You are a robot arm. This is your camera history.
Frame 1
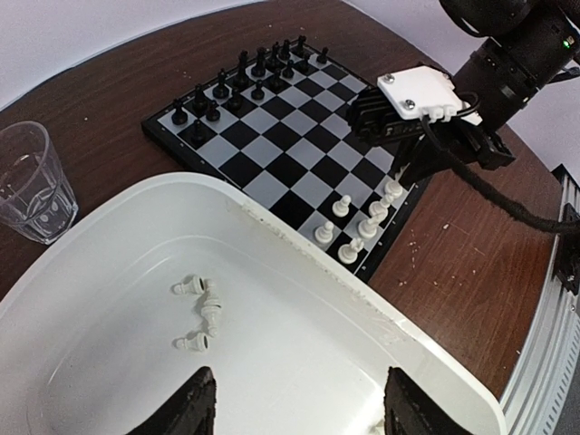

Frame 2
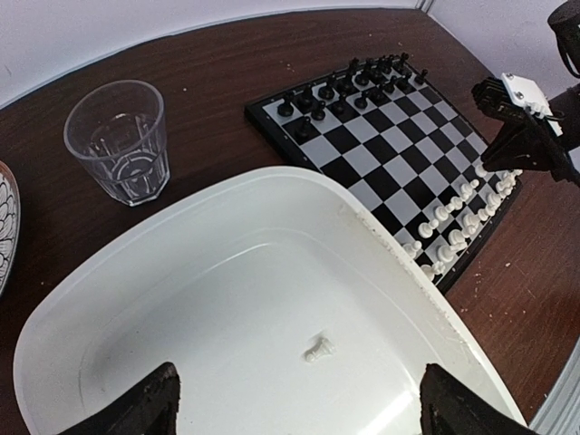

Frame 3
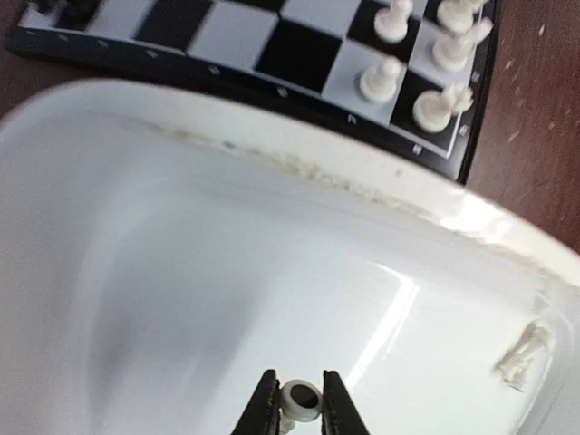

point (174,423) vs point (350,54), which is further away point (174,423)
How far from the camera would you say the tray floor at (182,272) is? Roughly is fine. about 13 cm
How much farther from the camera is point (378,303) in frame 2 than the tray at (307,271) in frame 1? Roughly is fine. 4 cm
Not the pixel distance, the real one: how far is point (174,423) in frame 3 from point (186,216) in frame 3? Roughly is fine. about 12 cm
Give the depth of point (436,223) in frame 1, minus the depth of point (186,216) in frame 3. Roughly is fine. 20 cm
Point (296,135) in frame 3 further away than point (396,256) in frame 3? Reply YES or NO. NO
